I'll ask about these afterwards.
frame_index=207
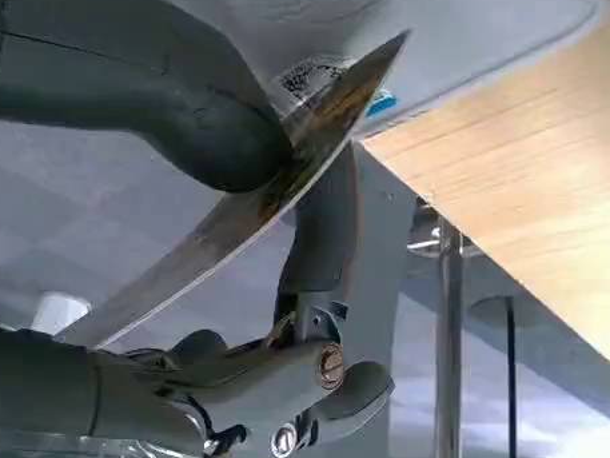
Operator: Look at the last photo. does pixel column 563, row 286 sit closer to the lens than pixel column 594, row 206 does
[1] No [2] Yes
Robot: [1]
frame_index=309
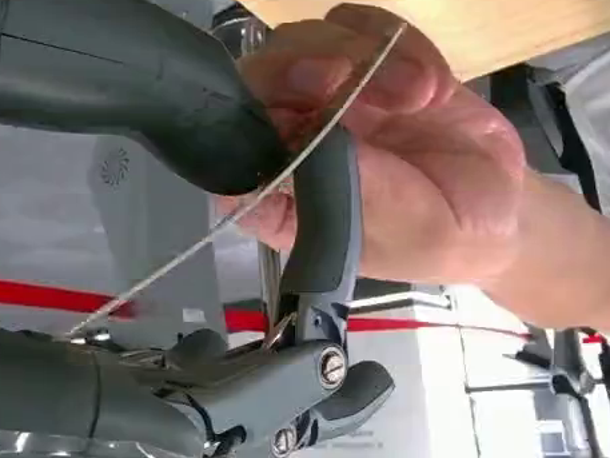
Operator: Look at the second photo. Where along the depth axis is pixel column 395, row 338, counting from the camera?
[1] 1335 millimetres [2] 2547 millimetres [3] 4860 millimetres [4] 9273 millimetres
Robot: [3]
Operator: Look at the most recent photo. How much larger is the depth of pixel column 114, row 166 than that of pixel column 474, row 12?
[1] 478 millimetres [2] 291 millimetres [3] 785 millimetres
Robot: [3]
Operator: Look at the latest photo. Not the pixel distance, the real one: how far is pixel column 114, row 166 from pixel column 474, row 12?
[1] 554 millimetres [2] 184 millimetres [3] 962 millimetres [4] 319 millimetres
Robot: [3]
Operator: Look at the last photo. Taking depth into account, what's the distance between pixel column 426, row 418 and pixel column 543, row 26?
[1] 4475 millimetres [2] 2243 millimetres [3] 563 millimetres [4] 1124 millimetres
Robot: [1]
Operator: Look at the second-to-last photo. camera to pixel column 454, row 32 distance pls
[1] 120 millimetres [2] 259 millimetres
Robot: [1]
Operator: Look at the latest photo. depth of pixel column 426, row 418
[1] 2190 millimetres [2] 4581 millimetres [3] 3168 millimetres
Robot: [2]
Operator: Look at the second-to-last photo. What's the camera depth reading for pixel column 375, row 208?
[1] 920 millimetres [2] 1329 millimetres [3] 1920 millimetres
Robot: [2]
